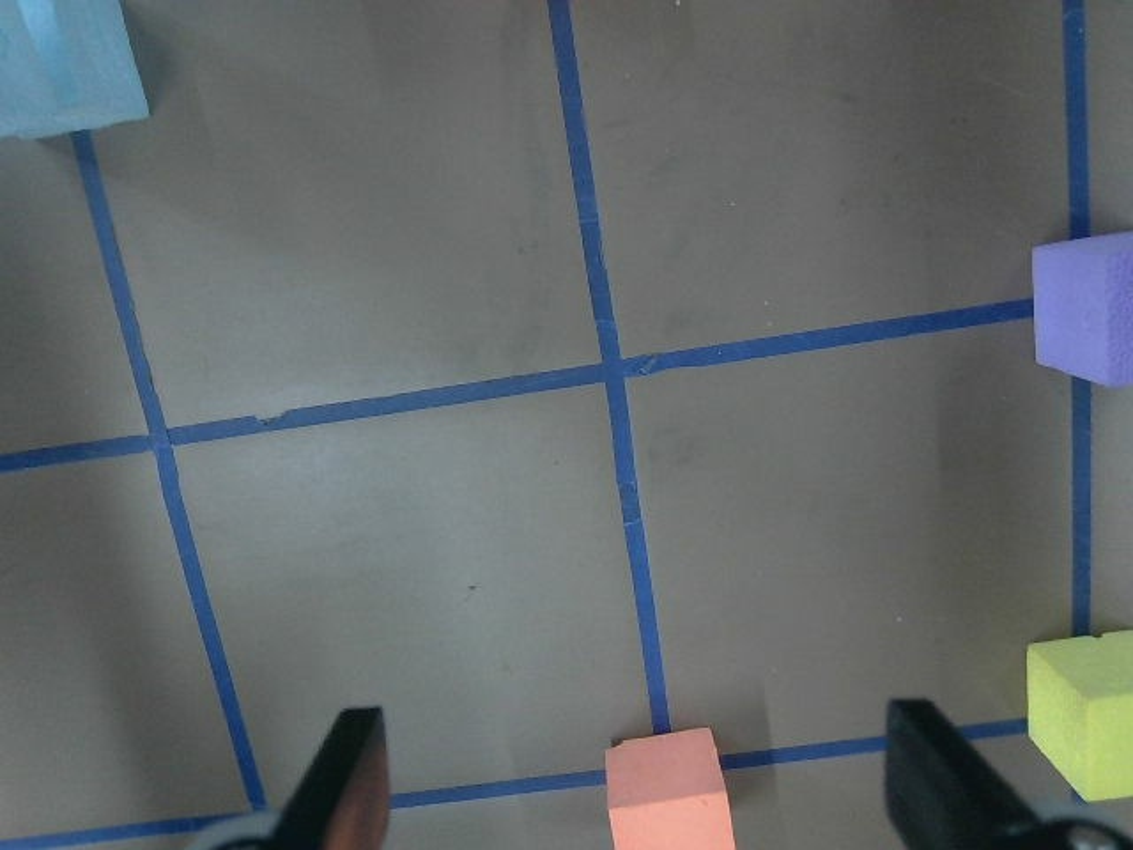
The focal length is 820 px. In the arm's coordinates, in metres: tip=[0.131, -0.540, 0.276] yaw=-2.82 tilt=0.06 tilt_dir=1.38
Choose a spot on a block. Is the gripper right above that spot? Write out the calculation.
Block: pixel (666, 795)
Going straight down, the gripper lands at: (609, 447)
Error right in the image ≈ 0.026 m
Error up in the image ≈ -0.173 m
Image right, in the arm's axes = (cos(yaw), sin(yaw)) = (cos(-2.82), sin(-2.82)) = (-0.949, -0.316)
Image up, in the arm's axes = (-sin(yaw), cos(yaw)) = (0.316, -0.949)
Move = error right × image right + error up × image up = 0.026 × (-0.949, -0.316) + (-0.173) × (0.316, -0.949) = (-0.079, 0.156) m
Goal = tip + move = (0.131, -0.540) + (-0.079, 0.156) = (0.052, -0.384) m
Distance to move = √((-0.079)² + 0.156²) = 0.175 m
Lined up (within 0.02 m)? 0.175 ≥ 0.02, so no
